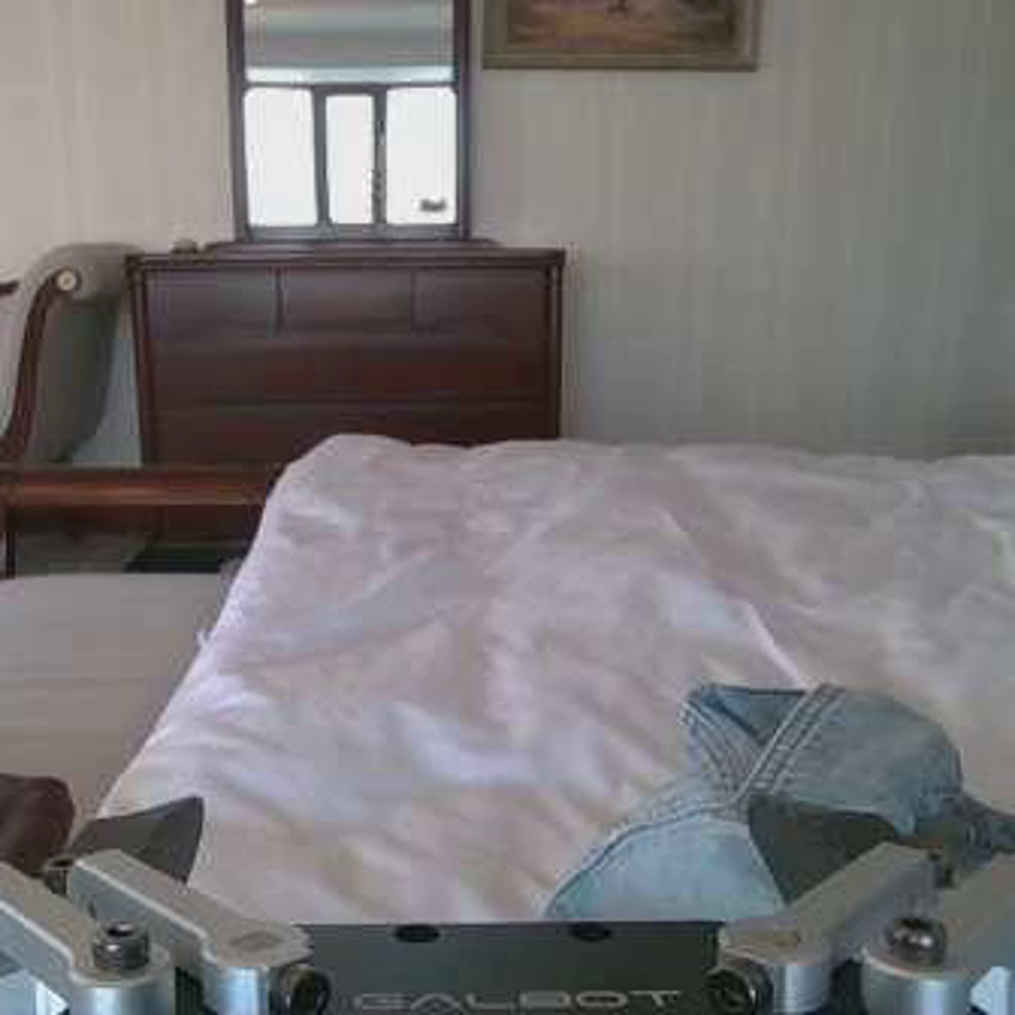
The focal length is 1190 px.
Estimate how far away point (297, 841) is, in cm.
63.4
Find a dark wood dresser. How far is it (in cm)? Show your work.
Position in the image: (273, 348)
Endpoints: (138, 356), (561, 349)
Size in pixels = sqrt((561 - 138)^2 + (356 - 349)^2) = 423 px
True size ≈ 113.6 cm
Depth = focal length * true size / size in pixels = 1190 * 113.6 / 423 = 319.6 cm
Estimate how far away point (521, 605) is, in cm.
103.0
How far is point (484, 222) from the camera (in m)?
3.592
